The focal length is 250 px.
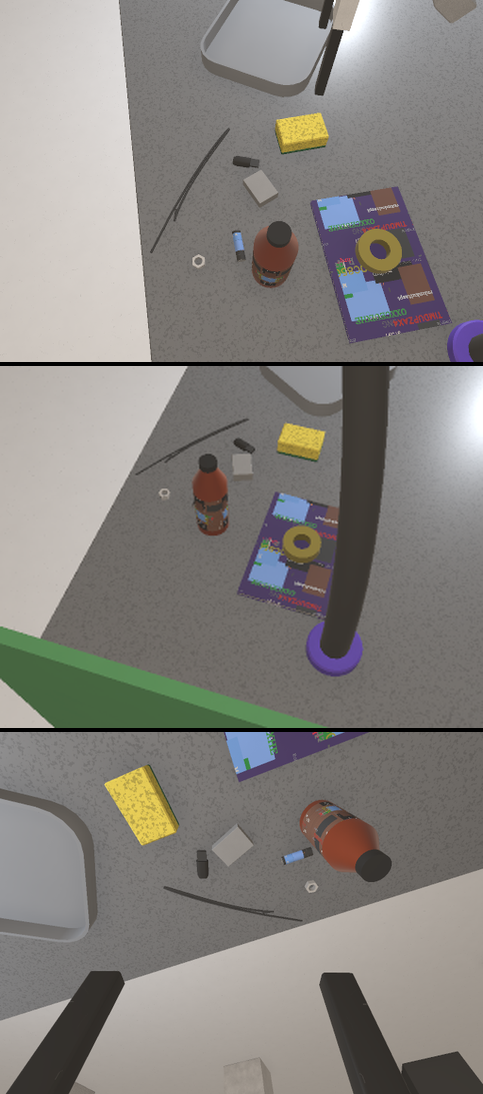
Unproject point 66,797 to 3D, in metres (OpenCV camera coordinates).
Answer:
(-0.241, -0.159, 0.342)

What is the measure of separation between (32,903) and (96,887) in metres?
0.117

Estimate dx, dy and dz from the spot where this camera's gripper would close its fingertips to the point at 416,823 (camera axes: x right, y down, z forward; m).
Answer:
(0.293, -0.173, 0.288)

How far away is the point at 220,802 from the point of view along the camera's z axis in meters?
0.360

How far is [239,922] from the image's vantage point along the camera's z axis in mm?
491

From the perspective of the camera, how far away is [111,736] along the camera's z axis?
30.7 cm

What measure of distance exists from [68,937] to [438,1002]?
8.004 ft

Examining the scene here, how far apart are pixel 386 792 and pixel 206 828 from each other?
274mm

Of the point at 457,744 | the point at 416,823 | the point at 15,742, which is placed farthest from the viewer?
the point at 416,823

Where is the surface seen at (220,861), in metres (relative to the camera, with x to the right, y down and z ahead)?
(-0.035, -0.085, 0.414)

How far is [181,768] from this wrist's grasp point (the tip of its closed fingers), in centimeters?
32.0

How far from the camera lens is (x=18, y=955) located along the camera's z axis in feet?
1.630

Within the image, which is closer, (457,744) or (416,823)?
(457,744)

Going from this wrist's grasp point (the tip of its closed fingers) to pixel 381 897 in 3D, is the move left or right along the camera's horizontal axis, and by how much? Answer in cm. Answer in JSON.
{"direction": "right", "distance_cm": 27.9}

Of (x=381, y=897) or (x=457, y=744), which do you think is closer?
(x=457, y=744)

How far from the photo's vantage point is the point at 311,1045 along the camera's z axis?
2.175 meters

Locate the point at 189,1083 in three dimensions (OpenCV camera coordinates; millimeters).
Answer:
(-506, 1673, 2430)

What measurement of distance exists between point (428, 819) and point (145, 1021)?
193.7 centimetres

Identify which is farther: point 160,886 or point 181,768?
point 160,886

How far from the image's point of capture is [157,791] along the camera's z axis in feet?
1.052

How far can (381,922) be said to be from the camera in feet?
4.586

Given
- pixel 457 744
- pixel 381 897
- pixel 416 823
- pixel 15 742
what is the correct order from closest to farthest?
pixel 15 742 < pixel 457 744 < pixel 416 823 < pixel 381 897

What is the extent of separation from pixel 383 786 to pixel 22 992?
811 millimetres

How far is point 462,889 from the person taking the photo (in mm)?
1306

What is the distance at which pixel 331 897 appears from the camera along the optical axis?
0.472 m

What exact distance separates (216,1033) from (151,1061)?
668 mm
